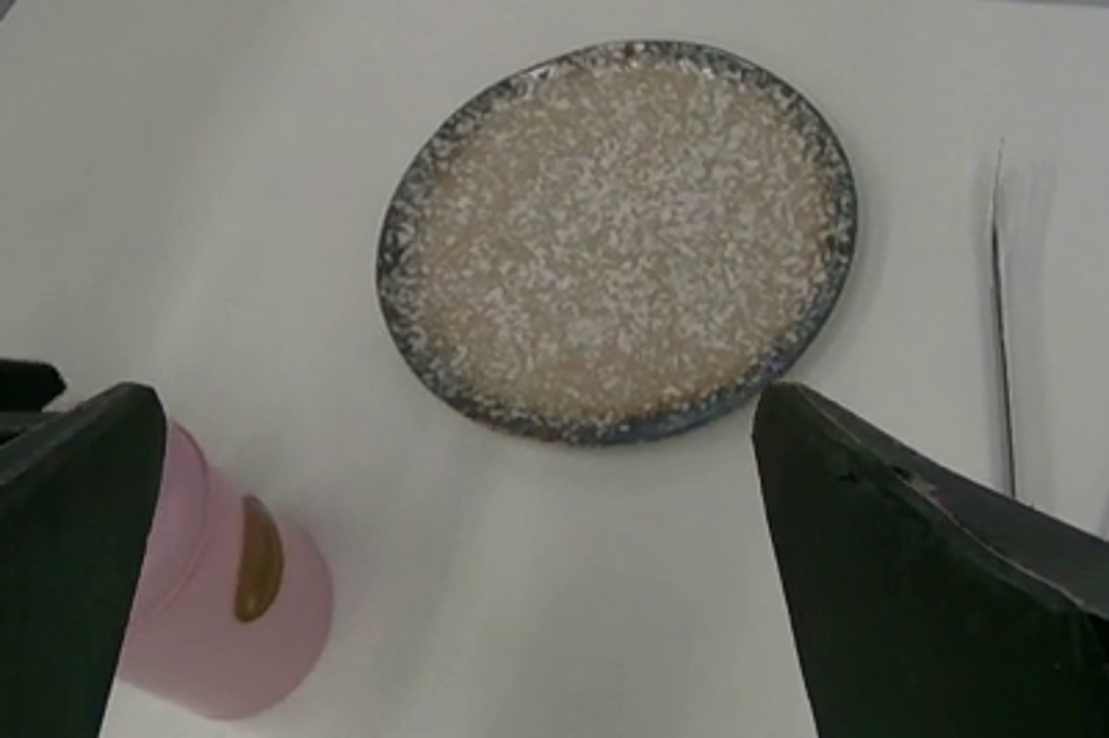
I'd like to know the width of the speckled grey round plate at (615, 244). 27.2 cm
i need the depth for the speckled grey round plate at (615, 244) 62.7 cm
